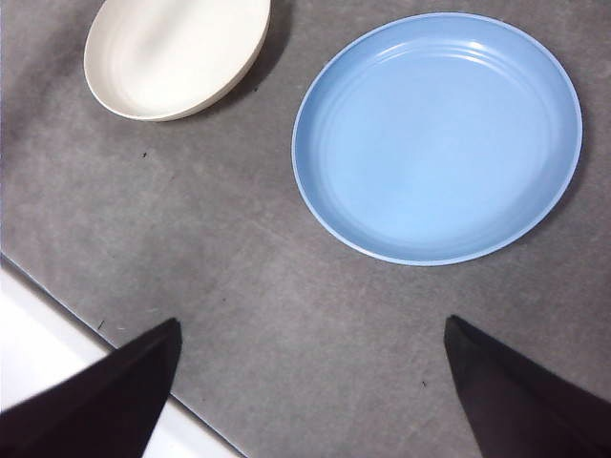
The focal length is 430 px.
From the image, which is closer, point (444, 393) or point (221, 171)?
point (444, 393)

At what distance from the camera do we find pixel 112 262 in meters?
0.382

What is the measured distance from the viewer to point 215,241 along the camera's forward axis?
36.0 cm

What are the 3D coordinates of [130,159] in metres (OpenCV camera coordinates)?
(-0.174, -0.065, 0.412)

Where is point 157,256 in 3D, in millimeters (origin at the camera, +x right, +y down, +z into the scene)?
(-134, 25, 371)

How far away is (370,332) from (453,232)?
0.092 m

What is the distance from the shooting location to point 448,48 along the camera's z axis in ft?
1.115

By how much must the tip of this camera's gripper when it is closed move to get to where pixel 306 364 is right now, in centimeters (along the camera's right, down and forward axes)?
(-0.5, 6.9, 18.7)

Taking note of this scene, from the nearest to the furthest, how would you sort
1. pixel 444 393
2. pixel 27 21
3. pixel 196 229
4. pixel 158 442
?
pixel 444 393 < pixel 158 442 < pixel 196 229 < pixel 27 21

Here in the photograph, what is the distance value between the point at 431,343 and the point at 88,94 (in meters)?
0.417

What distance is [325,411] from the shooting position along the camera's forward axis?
0.297 m

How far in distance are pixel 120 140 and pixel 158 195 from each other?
0.080 metres

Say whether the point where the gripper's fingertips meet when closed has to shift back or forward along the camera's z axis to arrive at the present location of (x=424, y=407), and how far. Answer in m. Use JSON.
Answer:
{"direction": "forward", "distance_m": 0.158}

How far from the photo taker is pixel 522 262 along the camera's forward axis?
0.290m

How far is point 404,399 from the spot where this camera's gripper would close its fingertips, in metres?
0.192

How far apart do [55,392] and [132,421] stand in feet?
0.064

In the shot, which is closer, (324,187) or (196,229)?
(324,187)

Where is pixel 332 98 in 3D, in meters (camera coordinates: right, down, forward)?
(0.016, -0.105, 0.352)

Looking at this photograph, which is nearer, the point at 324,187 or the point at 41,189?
the point at 324,187

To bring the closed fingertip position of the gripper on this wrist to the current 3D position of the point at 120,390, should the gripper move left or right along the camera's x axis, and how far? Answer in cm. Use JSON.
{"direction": "left", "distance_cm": 4.1}

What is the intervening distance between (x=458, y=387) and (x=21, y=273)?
43.5 cm

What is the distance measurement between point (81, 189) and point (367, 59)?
293mm

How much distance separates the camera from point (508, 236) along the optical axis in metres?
0.278

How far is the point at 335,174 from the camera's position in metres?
0.339

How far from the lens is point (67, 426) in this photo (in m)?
0.075

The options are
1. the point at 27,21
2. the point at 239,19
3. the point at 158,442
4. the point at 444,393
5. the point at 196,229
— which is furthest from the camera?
the point at 27,21

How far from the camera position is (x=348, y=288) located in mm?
318
